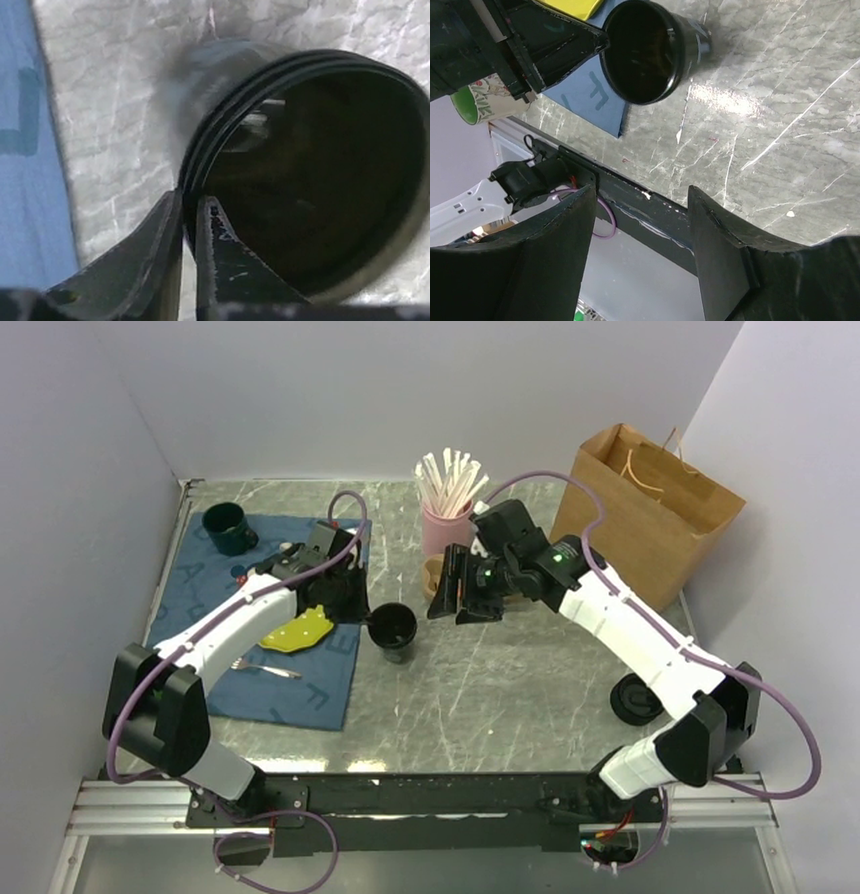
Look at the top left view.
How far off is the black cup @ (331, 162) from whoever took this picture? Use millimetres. 200
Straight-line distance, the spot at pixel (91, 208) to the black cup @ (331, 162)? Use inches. 5.1
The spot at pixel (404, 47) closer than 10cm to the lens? No
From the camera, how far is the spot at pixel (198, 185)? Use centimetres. 14.7
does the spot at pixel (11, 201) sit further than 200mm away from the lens Yes
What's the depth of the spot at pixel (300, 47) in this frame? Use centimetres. 26.7
